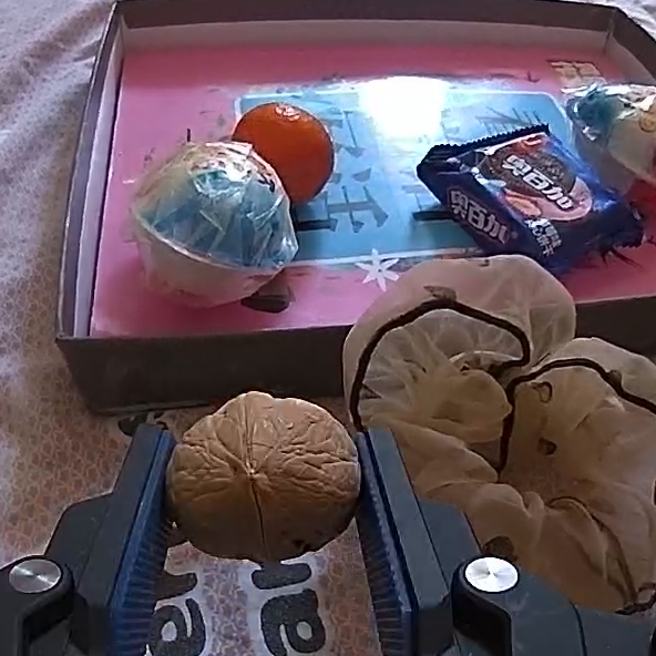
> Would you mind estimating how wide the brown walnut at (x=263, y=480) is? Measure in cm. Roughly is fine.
I'd estimate 3cm.
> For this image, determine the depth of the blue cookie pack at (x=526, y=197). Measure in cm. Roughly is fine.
24cm, roughly.
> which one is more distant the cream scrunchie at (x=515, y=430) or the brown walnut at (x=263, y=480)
Looks like the cream scrunchie.
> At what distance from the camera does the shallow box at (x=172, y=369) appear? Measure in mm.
The depth is 199mm.
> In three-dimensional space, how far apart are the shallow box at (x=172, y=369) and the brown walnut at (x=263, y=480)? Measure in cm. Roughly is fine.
That's roughly 10cm.
